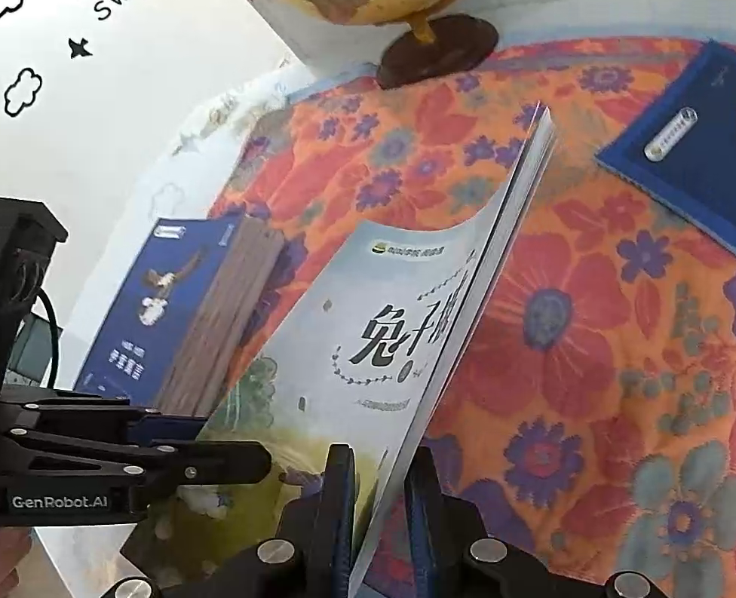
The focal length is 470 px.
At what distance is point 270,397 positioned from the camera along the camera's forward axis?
8.21 inches

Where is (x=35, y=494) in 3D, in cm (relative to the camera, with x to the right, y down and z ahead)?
(-10.3, 5.7, 10.6)

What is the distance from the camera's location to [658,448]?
6.88 inches

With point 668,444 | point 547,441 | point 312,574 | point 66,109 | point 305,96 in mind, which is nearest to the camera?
point 312,574

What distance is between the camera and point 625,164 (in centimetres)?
25.4

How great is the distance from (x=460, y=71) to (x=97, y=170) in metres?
1.45

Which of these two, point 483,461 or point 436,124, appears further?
point 436,124

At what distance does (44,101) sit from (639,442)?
69.80 inches

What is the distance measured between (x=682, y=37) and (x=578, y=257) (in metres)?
0.27

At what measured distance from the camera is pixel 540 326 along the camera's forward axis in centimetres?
23.9

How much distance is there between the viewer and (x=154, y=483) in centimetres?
14.0

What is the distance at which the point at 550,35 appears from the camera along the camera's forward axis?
0.38 metres

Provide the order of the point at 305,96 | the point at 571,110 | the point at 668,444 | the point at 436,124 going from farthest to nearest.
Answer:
1. the point at 305,96
2. the point at 436,124
3. the point at 571,110
4. the point at 668,444

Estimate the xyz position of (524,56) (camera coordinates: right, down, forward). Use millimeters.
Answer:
(144, -230, 377)

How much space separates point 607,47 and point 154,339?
453 millimetres

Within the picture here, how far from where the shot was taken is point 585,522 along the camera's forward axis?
177 millimetres

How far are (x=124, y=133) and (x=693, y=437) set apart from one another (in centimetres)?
179.0

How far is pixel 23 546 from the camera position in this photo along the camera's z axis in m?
0.14

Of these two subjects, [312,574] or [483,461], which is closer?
[312,574]

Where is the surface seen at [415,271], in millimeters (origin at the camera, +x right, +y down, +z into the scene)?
(22, -13, 215)

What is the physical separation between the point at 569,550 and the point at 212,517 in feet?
0.54

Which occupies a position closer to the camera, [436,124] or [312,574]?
[312,574]

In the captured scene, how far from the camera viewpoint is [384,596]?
0.20 meters
